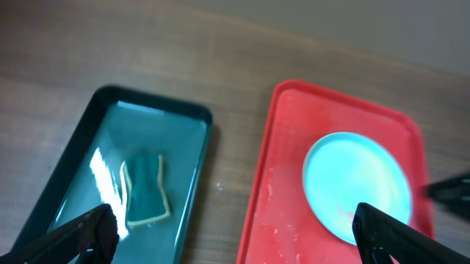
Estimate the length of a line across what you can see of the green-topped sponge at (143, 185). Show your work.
Real span ≈ 9.5 cm
Edges: (139, 154), (149, 223)
Span in pixels = √((149 − 139)² + (223 − 154)²) = 70 px
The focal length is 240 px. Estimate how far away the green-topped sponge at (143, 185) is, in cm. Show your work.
Depth = focal length × real span ÷ span in pixels = 240 × 9.5 ÷ 70 = 32.6 cm
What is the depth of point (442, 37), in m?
0.487
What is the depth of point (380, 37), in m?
0.511
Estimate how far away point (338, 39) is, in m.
0.536
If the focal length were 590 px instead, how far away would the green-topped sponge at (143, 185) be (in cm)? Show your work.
Depth = focal length × real span ÷ span in pixels = 590 × 9.5 ÷ 70 = 80.1 cm
